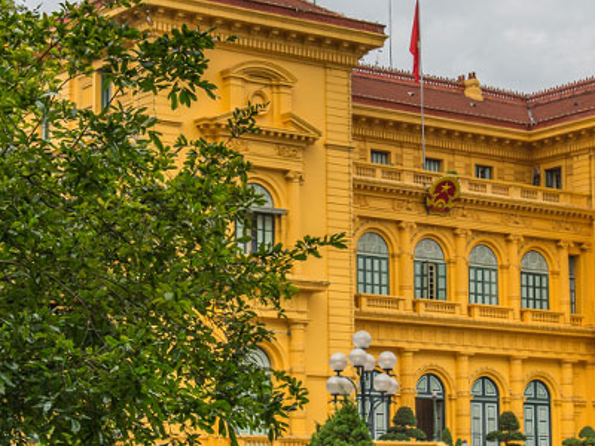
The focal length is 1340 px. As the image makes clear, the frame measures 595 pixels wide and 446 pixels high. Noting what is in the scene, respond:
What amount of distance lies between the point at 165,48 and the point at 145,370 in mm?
3223

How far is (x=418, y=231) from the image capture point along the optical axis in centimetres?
4130

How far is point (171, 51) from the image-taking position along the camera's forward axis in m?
10.5

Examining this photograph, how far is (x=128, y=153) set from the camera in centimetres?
1008

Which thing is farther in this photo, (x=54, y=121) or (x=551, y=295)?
(x=551, y=295)

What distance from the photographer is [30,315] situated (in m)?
8.36

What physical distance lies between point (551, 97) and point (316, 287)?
18571 mm

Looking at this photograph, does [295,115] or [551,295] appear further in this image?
[551,295]

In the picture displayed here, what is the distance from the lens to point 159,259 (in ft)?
33.0

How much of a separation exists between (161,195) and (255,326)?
5.01ft

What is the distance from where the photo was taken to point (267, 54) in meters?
34.4

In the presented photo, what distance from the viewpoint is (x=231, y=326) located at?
11099mm

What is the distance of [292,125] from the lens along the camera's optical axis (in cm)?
3443

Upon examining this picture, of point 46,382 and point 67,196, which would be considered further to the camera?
point 67,196

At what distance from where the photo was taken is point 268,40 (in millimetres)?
34314

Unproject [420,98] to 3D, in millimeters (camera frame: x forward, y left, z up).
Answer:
(43804, -3953, 3994)

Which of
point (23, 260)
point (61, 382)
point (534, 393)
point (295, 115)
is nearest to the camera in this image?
point (61, 382)

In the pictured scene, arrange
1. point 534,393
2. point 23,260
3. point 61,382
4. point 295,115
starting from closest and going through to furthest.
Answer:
point 61,382 < point 23,260 < point 295,115 < point 534,393

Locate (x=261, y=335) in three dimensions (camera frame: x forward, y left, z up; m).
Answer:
(10.82, 0.29, -0.91)

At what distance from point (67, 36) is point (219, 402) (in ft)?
10.1

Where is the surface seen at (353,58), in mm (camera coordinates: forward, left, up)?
(35863, -1466, 4330)

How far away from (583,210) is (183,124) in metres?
16.8

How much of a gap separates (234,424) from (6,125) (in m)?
2.72
